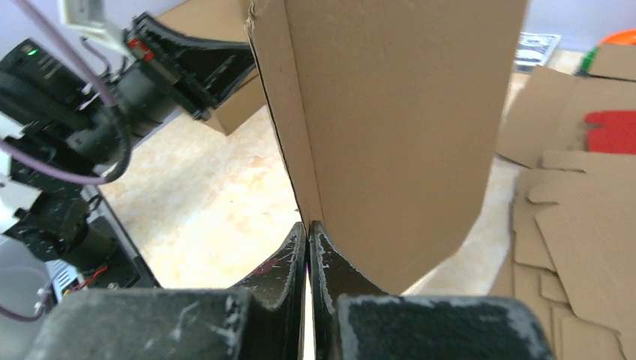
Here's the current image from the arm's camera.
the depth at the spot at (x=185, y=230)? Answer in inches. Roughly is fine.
Approximately 21 in.
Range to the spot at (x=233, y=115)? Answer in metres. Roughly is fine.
Approximately 0.65 m.
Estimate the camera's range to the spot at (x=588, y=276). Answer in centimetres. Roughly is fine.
Approximately 30 cm.
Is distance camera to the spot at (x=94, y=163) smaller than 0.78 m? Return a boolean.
True
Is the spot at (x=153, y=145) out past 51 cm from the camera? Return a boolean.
True
